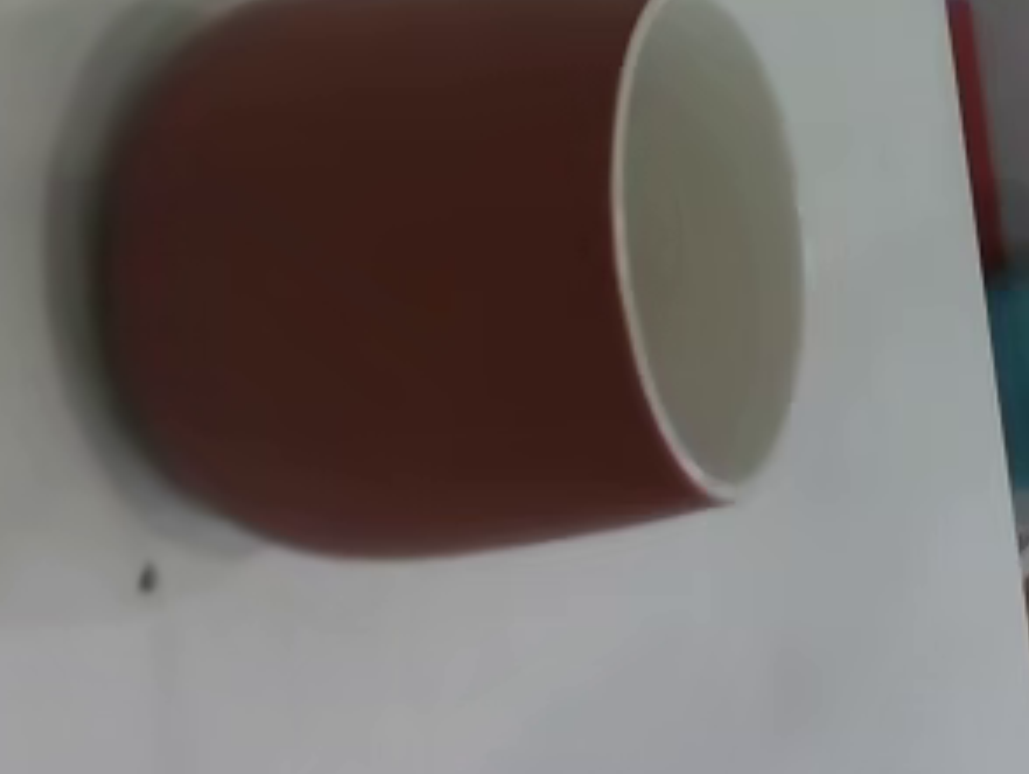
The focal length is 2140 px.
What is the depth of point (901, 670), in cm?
67.8
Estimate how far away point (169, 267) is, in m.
0.312
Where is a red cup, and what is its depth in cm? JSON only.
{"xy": [453, 264], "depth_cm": 29.9}
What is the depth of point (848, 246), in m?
0.677
